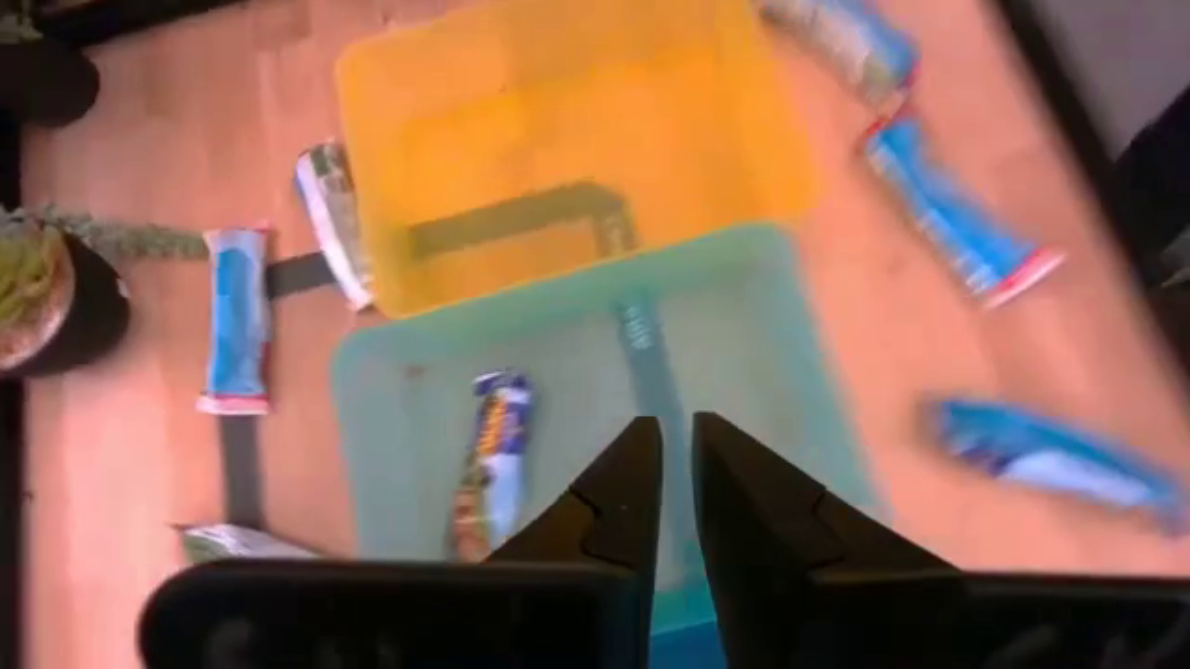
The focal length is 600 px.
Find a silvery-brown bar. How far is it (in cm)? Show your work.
Position in the image: (488, 461)
Opposite edges: (468, 463), (523, 472)
Apparent size = √((523 - 468)² + (472 - 463)²) = 56 px
True size ≈ 3.2 cm
Distance from the camera = focal length · true size / apparent size = 600 · 3.2 / 56 = 34.3 cm
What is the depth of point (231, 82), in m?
0.457
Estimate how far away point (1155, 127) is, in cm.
37.5
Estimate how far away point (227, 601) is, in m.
0.036
